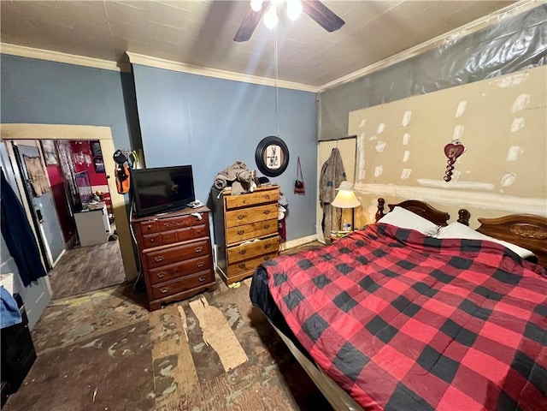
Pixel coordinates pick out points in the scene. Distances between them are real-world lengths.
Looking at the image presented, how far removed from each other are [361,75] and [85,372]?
4.10 m

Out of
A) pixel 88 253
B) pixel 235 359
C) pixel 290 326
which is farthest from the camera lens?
pixel 88 253

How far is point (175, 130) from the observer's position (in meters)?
2.61

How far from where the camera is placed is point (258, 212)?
9.13ft

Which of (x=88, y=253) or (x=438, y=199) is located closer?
(x=438, y=199)

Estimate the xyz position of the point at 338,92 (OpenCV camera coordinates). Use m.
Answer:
(0.96, -1.69, 3.21)

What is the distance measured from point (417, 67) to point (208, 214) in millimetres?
2762

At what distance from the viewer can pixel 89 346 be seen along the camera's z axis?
185 cm

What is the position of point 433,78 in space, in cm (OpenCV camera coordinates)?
(163, -129, 220)

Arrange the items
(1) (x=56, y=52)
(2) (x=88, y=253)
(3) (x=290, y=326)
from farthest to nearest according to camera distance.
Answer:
(2) (x=88, y=253)
(1) (x=56, y=52)
(3) (x=290, y=326)

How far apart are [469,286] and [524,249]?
74 centimetres

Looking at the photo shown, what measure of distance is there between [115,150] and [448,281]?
343 cm

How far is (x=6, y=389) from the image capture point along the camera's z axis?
1.44 meters

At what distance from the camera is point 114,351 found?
1.79 metres

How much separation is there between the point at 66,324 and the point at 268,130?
3198mm

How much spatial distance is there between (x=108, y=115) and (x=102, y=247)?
2748 mm

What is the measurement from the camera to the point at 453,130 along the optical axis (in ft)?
6.87

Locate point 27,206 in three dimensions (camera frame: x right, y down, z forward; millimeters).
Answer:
(-2679, 14, 2350)

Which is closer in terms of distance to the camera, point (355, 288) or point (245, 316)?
point (355, 288)

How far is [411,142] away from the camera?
2.41 m

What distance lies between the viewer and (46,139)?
7.18 ft

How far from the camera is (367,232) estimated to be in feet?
7.79
